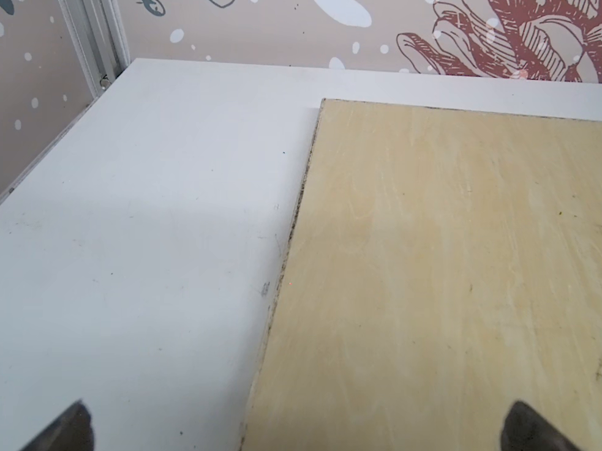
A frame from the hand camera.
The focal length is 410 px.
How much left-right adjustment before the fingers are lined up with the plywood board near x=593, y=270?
Right 155 millimetres.
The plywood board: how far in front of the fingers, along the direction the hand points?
About 111 millimetres.
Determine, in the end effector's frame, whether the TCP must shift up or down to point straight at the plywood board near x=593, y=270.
Down.
